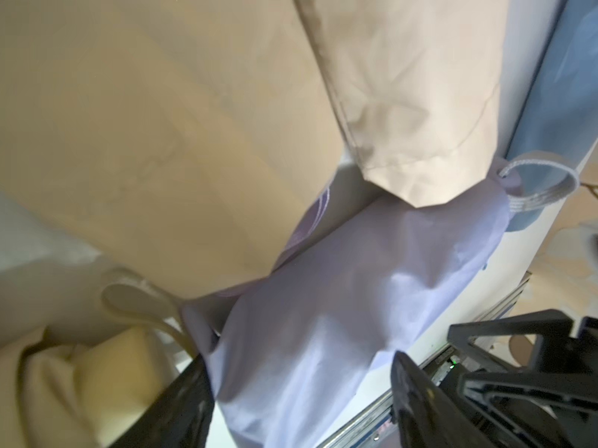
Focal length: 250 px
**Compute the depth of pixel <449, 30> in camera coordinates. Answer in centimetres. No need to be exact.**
It's 6 cm away.

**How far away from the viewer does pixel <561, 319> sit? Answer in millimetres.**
About 185 mm.

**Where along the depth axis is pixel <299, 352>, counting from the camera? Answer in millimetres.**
Roughly 84 mm from the viewpoint.

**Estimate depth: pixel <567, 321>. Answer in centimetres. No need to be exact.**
I'd say 18 cm.

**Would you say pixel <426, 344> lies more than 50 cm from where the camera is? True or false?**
false

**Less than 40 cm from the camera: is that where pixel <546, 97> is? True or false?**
true

